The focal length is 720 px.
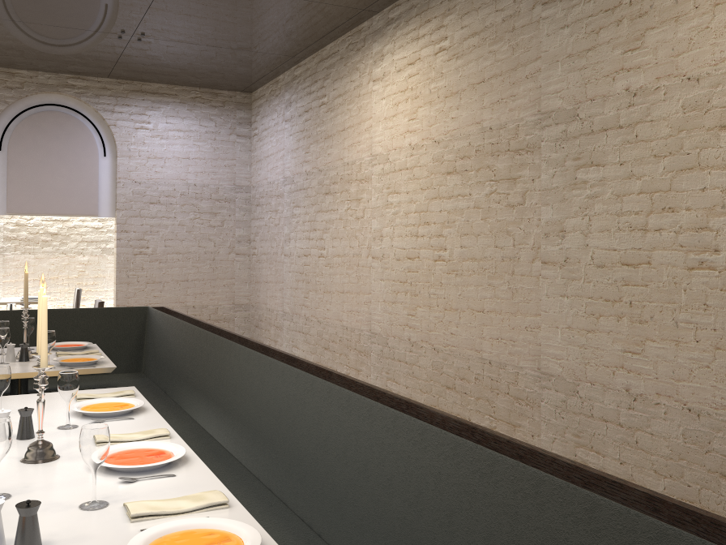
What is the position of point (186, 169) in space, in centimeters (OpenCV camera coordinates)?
(-256, -149, 1033)

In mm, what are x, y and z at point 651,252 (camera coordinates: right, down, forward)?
(1643, -115, 4124)

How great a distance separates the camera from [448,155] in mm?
5965

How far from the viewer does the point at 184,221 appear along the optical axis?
33.9ft

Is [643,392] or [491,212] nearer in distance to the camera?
[643,392]

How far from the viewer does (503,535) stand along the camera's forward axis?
5.81 ft

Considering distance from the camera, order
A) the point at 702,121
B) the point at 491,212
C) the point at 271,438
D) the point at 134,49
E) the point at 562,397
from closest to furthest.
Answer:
the point at 271,438
the point at 702,121
the point at 562,397
the point at 491,212
the point at 134,49

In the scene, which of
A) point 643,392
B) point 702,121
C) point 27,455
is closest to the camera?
point 27,455

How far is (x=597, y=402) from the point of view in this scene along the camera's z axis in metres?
4.53

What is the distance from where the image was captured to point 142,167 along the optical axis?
10.0 m

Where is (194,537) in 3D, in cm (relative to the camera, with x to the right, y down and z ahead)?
(-42, 66, 183)

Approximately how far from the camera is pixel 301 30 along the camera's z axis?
25.0 ft

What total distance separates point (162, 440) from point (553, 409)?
2940 mm

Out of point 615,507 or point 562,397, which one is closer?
point 615,507

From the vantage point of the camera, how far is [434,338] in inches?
244

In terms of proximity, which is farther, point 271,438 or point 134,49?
point 134,49

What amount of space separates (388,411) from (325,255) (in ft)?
19.8

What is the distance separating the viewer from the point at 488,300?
5.50 meters

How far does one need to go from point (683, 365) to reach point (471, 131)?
2506mm

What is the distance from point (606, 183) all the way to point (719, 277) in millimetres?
942

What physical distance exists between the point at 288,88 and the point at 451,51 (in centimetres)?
389

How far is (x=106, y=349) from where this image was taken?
602cm

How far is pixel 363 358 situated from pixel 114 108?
528 centimetres
